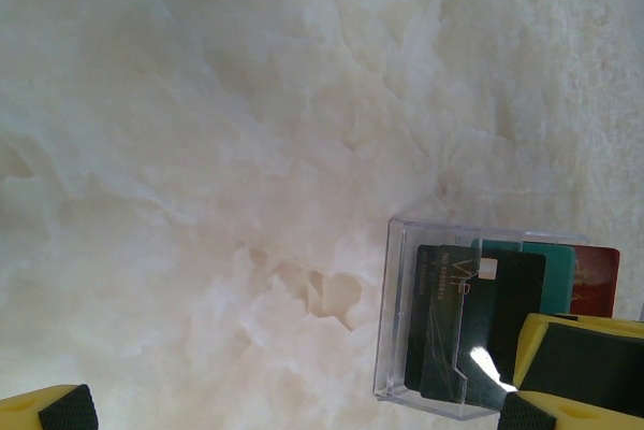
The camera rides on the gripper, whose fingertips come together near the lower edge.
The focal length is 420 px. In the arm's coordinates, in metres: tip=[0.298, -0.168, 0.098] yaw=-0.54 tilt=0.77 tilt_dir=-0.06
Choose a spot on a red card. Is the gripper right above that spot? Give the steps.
Red card: at (597, 262)
Where the gripper would land: (147, 323)
Error right in the image ≈ 0.232 m
Error up in the image ≈ 0.011 m
Image right, in the arm's axes = (cos(yaw), sin(yaw)) = (cos(-0.54), sin(-0.54)) = (0.858, -0.514)
Image up, in the arm's axes = (-sin(yaw), cos(yaw)) = (0.514, 0.858)
Move = error right * image right + error up * image up = 0.232 * (0.858, -0.514) + 0.011 * (0.514, 0.858) = (0.205, -0.110) m
New position = tip + move = (0.298, -0.168) + (0.205, -0.110) = (0.503, -0.278) m
Length of the move = sqrt(0.205^2 + (-0.110)^2) = 0.233 m
Lined up (within 0.02 m)? 0.233 >= 0.02, so no
